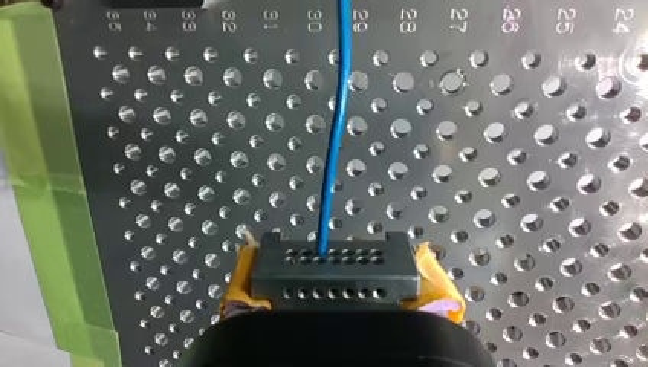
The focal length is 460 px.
Is the point at (231, 95) at a shallower depth than the point at (491, 77)?
A) Yes
B) No
-> B
what depth is the perforated bench seen at (495, 190) at
A) 8.1 inches
B) 17.7 inches
-> A
Who is nearer to the camera, the point at (312, 292) or the point at (392, 66)?
A) the point at (312, 292)
B) the point at (392, 66)
-> A
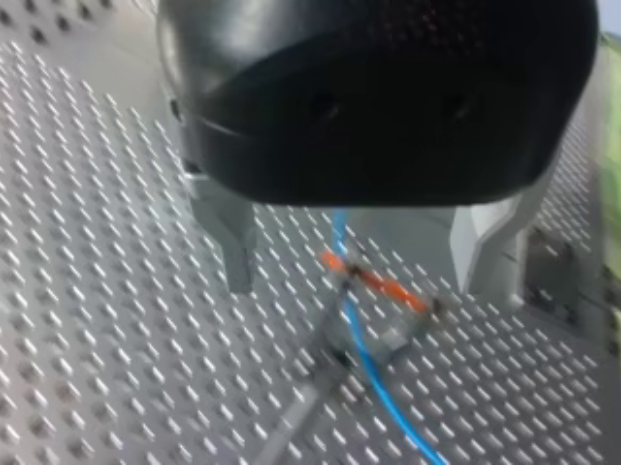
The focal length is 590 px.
Is the perforated desk seen at (41, 291) at a shallower depth than the point at (288, 225)?
A) No
B) Yes
-> B
what depth is the point at (311, 363) at
A) 20.6 inches
B) 9.1 inches
C) 30.9 inches
D) 13.7 inches
-> D
Who is nearer to the camera, the point at (325, 219) or the point at (490, 413)?
A) the point at (325, 219)
B) the point at (490, 413)
-> B
